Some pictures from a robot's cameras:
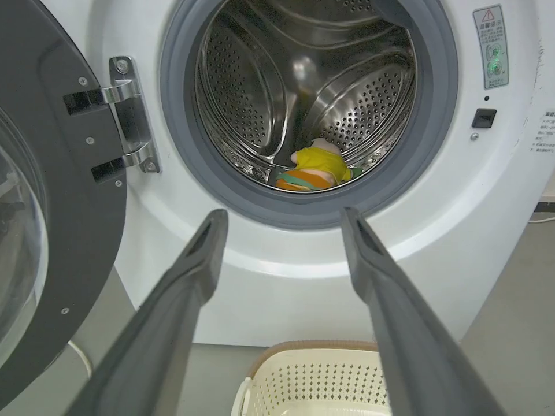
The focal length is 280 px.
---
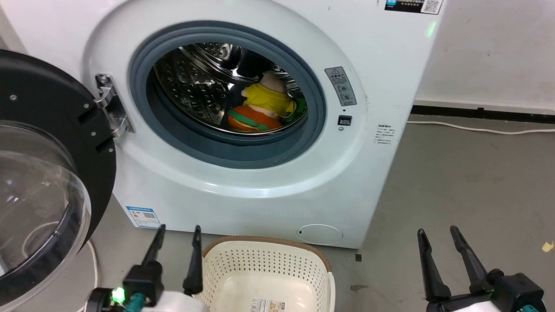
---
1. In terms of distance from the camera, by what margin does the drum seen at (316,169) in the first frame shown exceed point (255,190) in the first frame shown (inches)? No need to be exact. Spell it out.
Three inches.
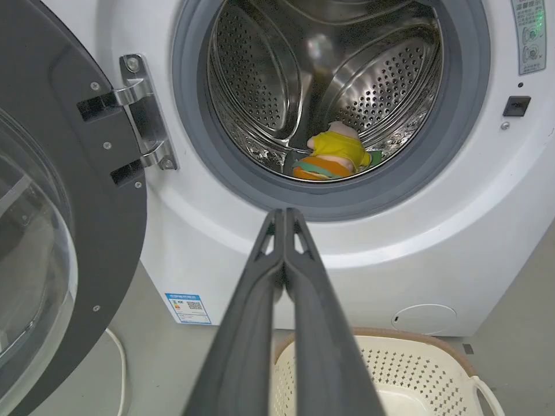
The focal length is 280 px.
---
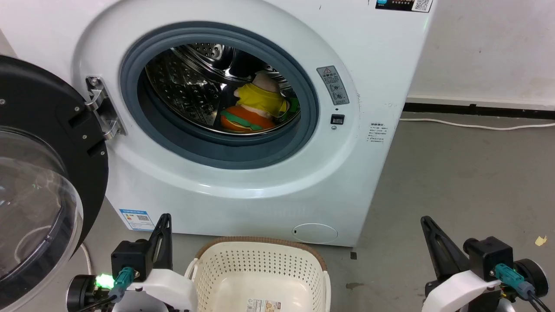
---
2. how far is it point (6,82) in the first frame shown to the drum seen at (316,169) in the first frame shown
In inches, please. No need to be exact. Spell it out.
Eighteen inches.
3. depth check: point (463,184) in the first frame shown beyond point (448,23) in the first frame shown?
Yes.
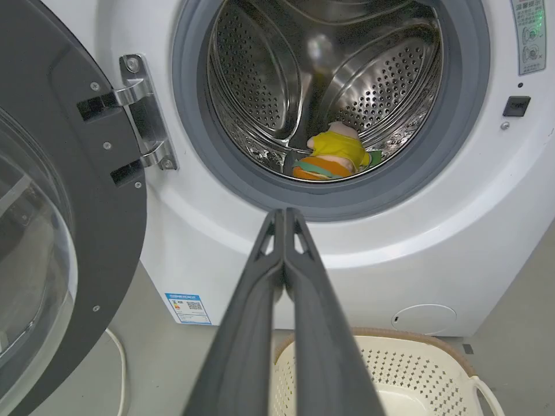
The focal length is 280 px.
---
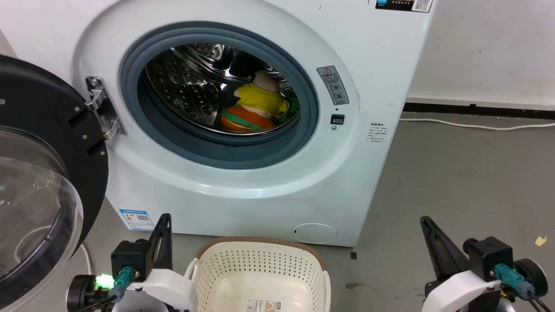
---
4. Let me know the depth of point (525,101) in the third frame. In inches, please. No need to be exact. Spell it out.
Eleven inches.
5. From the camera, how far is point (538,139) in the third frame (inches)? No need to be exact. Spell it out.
Eleven inches.
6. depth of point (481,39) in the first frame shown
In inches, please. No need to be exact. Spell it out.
Ten inches.
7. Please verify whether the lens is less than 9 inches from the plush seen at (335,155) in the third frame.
No.
